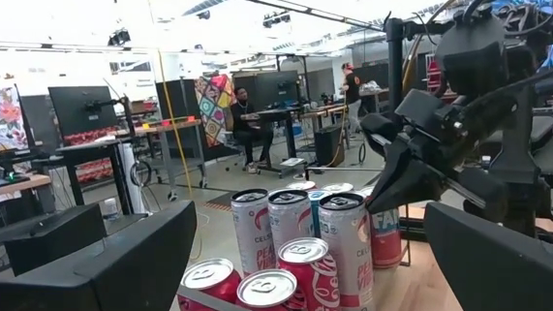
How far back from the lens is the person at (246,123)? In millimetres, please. Roughly 4609 mm from the viewpoint.
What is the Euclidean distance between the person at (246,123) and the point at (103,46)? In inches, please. Roughly 101.7 in in a straight line.
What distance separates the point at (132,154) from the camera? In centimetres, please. The depth is 327.8 cm.
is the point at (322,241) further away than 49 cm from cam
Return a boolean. False
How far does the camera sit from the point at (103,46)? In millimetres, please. Its depth is about 4901 mm.
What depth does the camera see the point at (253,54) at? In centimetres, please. 571.9 cm or so.
